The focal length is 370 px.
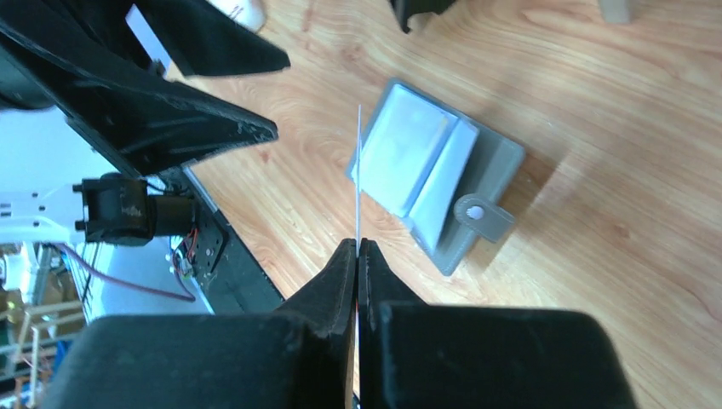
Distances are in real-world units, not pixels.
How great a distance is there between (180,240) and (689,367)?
60.7cm

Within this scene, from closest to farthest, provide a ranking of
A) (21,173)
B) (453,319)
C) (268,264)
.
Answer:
(453,319), (268,264), (21,173)

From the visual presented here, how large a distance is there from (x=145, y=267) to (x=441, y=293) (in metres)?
0.61

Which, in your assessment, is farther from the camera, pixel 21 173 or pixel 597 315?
pixel 21 173

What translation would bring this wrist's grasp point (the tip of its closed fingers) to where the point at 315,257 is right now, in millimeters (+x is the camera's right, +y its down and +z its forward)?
(-39, 42, 248)

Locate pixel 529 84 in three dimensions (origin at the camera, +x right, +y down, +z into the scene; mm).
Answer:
(123, -84, 261)

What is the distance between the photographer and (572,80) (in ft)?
0.80

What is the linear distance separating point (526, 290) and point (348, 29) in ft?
0.97

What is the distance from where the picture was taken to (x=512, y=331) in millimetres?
33

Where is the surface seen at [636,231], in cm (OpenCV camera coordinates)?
(16.9, 1.7, 21.9)

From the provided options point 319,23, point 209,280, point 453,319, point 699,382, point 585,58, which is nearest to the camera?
point 453,319

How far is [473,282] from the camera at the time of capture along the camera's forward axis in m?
0.28

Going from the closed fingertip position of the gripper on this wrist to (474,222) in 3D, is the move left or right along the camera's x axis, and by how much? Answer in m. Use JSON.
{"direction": "right", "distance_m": 0.080}

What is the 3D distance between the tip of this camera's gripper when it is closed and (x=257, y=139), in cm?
8.9

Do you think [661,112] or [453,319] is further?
[661,112]

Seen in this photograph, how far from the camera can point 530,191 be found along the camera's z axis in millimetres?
258

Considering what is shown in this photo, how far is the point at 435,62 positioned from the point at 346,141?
0.11 m

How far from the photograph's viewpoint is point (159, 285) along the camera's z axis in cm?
64.4

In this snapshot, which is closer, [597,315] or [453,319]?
[453,319]

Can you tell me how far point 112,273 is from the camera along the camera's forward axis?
31.50 inches

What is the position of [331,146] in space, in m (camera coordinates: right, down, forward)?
(-0.027, -0.059, 0.385)

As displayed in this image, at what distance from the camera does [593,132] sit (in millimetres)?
235

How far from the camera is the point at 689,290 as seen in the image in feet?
0.67

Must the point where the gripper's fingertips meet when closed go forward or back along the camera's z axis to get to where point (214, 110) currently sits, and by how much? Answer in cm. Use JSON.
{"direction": "forward", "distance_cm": 3.3}

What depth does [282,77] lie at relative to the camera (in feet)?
1.45

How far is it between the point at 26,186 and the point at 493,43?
809 millimetres

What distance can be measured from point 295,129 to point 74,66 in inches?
11.09
